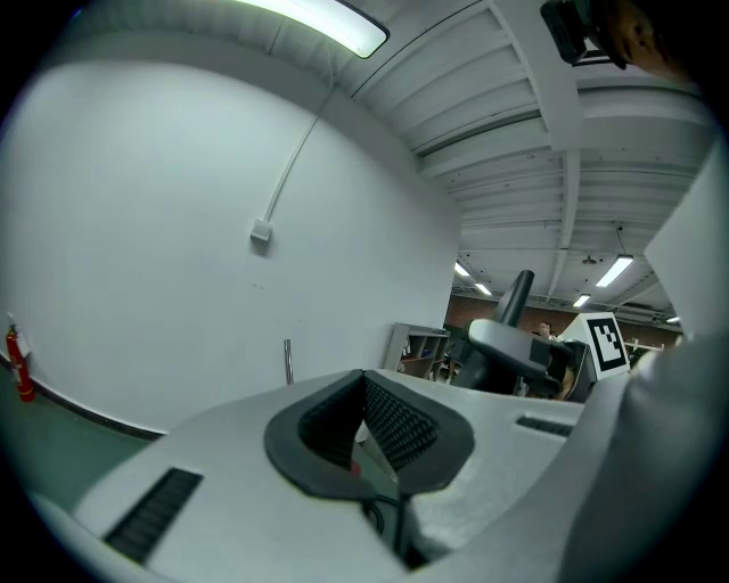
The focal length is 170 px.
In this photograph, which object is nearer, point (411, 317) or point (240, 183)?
point (240, 183)

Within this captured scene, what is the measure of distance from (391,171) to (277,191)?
921 mm

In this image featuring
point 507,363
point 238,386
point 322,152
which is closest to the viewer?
point 507,363

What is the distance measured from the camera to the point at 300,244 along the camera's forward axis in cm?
88.2

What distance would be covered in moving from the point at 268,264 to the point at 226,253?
0.21 meters

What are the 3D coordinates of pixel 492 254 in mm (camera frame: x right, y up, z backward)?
(2558, 704, -2939)

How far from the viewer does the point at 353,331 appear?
3.778 ft

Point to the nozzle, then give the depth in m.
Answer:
(508, 337), 0.109 m

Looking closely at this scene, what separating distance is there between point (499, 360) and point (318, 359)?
1.05m

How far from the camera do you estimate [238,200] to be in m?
0.67

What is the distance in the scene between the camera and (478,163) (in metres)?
1.22

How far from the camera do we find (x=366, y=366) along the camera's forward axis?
49.29 inches

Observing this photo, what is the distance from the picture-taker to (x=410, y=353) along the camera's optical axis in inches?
56.18

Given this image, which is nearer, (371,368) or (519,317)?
(519,317)

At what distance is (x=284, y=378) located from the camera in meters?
0.88

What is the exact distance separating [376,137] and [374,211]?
25.80 inches

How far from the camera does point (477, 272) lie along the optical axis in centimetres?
416.0

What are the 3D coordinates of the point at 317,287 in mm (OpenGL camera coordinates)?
(-272, 12, -967)
